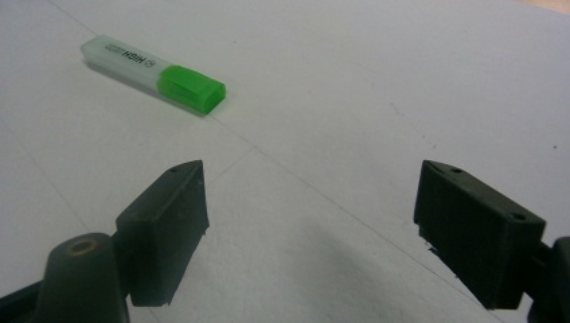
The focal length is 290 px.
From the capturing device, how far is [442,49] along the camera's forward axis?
239 millimetres

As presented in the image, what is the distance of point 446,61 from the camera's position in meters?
0.229

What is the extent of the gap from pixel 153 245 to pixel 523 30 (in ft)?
1.101

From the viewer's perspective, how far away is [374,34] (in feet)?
0.822

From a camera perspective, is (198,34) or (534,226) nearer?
(534,226)

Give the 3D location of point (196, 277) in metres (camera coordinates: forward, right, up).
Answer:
(0.133, -0.040, -0.053)

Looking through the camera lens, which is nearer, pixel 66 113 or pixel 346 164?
pixel 346 164

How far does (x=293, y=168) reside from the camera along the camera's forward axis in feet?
0.554

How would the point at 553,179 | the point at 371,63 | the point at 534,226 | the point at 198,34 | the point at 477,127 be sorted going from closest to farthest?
the point at 534,226 < the point at 553,179 < the point at 477,127 < the point at 371,63 < the point at 198,34

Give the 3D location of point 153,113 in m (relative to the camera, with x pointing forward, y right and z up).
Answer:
(0.194, -0.087, 0.031)

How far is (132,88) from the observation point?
0.208 meters

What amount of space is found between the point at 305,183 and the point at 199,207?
8.2cm

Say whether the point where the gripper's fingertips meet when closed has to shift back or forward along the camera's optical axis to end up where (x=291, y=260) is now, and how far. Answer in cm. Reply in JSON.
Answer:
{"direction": "forward", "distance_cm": 2.6}

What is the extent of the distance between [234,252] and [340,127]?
101 millimetres

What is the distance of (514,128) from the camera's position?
188 mm

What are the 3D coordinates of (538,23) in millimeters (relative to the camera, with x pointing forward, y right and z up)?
(264, 230, 125)

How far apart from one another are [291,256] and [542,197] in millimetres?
142

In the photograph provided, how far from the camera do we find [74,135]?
18.2 centimetres

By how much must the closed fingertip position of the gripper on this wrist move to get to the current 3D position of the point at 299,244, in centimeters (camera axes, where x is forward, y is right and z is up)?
(3.1, -0.2, -3.4)

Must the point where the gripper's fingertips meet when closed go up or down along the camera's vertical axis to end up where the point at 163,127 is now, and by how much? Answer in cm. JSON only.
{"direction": "up", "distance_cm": 2.8}

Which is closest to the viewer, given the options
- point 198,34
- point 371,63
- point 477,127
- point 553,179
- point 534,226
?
point 534,226

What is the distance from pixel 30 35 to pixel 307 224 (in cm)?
28.5

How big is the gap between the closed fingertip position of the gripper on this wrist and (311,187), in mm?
50

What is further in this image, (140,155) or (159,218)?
(140,155)

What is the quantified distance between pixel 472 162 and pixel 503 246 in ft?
0.409

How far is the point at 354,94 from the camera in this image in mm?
205

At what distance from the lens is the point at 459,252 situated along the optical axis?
0.259 ft
